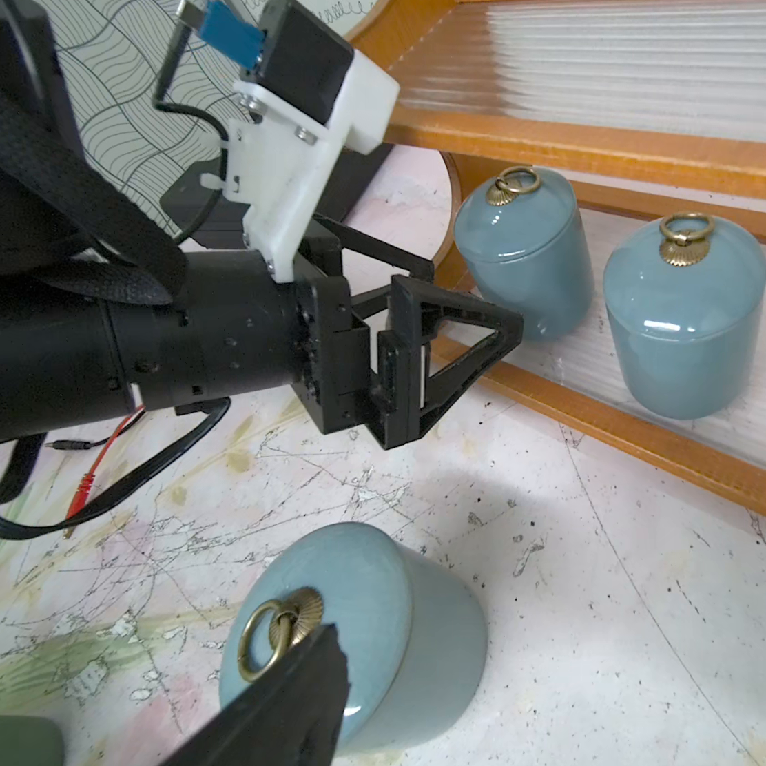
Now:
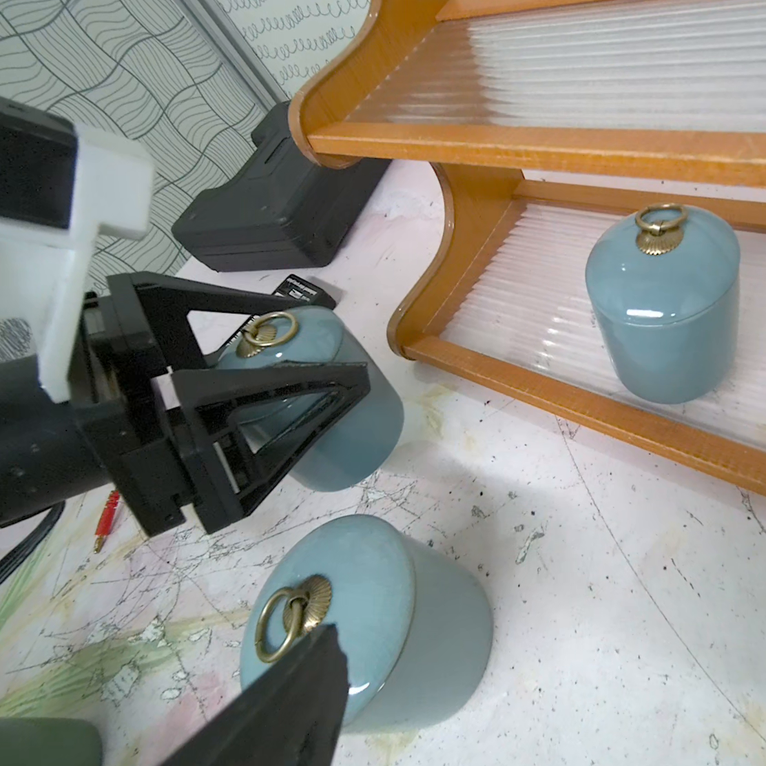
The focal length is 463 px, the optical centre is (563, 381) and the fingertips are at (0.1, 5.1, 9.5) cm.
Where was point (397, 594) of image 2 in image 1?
[394, 611]
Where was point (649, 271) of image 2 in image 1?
[671, 282]
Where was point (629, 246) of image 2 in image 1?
[652, 254]
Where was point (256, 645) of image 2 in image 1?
[239, 661]
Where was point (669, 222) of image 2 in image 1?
[696, 232]
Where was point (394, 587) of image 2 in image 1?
[390, 604]
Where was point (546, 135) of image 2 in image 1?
[574, 133]
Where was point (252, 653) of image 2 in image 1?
[235, 669]
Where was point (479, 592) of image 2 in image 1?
[474, 604]
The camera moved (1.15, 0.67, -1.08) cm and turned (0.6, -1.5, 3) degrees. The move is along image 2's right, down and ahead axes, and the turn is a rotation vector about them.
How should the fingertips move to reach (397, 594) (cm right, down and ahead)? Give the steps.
In image 1: (394, 611)
Lens distortion: small
Without the rotation = (394, 611) rotated by (-0.6, 1.5, -3) degrees = (419, 623)
Parallax in y = 623 - 594 = 29 px
Pixels from centre = 623 - 381 = 242 px
Depth = (focal length * move down - pixels from centre * move ahead) / parallax = (463 * 0.67 - 242 * (-1.08)) / 29 = (310.21 - (-261.36)) / 29 = 571.57 / 29 = 19.7 cm
Right of the camera ~ -7.1 cm
Down from the camera ~ 8.4 cm
From the fingertips = (right, down, depth) - fingertips = (-7.1, 8.4, 19.7) - (0.1, 5.1, 9.5) = (-7.2, 3.3, 10.2) cm
Between the fingers? no
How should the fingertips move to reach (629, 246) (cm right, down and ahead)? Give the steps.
In image 1: (652, 254)
Lens distortion: small
Without the rotation = (652, 254) rotated by (-0.6, 1.5, -3) degrees = (658, 254)
Parallax in x = 658 - 629 = 29 px
Pixels from centre = 658 - 563 = 95 px
Depth = (focal length * move right - pixels from centre * move ahead) / parallax = (463 * 1.15 - 95 * (-1.08)) / 29 = (532.45 - (-102.6)) / 29 = 635.05 / 29 = 21.9 cm
Right of the camera ~ 3.1 cm
Down from the camera ~ -6.0 cm
From the fingertips = (right, down, depth) - fingertips = (3.1, -6.0, 21.9) - (0.1, 5.1, 9.5) = (3.0, -11.1, 12.4) cm
Between the fingers? no
